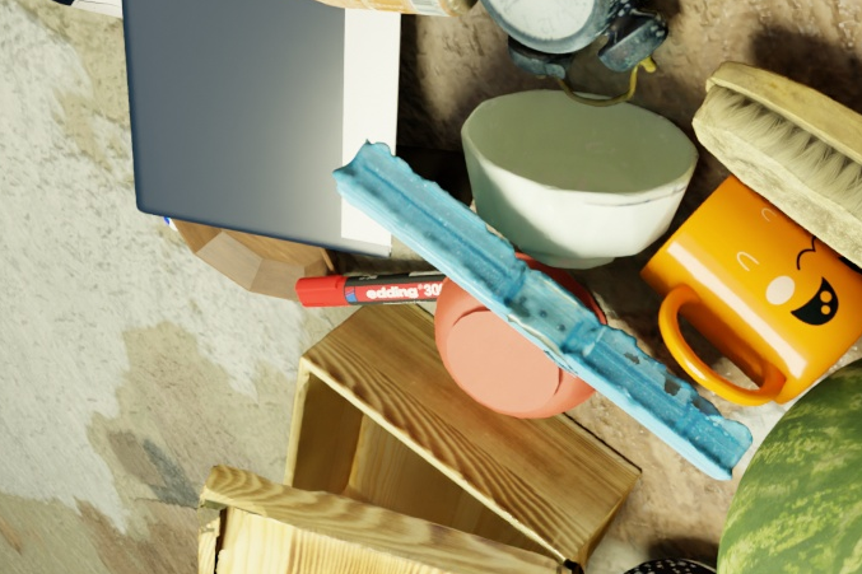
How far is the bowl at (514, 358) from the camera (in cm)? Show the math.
Endpoints: (433, 321), (605, 321)
Actual size ~ 10.9 cm
Apparent size = 605 - 433 = 172 px
Focal length ~ 1170 px
Distance = focal length * actual size / apparent size = 1170 * 10.9 / 172 = 74.1 cm
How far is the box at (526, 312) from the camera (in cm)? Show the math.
Endpoints: (351, 161), (735, 462)
Actual size ~ 25.7 cm
Apparent size = sqrt((735 - 351)**2 + (462 - 161)**2) = 488 px
Distance = focal length * actual size / apparent size = 1170 * 25.7 / 488 = 61.6 cm
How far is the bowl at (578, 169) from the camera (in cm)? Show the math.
Endpoints: (465, 163), (697, 163)
Actual size ~ 11.7 cm
Apparent size = 697 - 465 = 232 px
Distance = focal length * actual size / apparent size = 1170 * 11.7 / 232 = 59.0 cm
